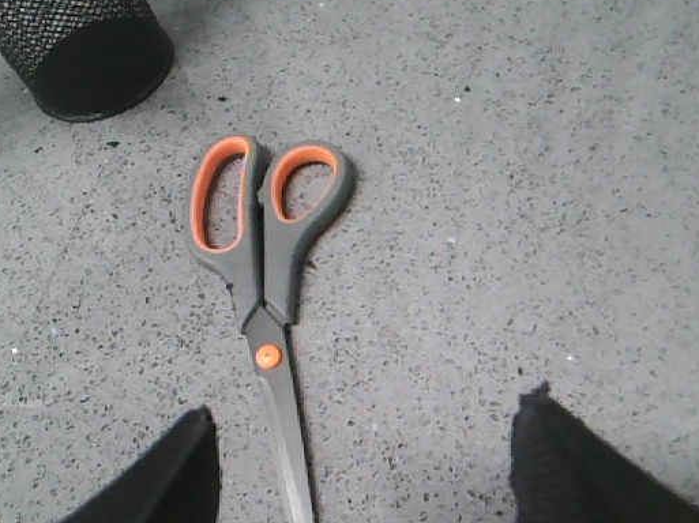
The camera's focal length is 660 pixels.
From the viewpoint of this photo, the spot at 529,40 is 346 millimetres away.
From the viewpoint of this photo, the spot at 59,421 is 276 millimetres away.
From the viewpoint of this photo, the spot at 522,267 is 274 millimetres away.
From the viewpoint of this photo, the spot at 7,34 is 337 millimetres away.
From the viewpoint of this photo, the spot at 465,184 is 304 millimetres away.
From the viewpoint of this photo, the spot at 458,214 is 295 millimetres away.
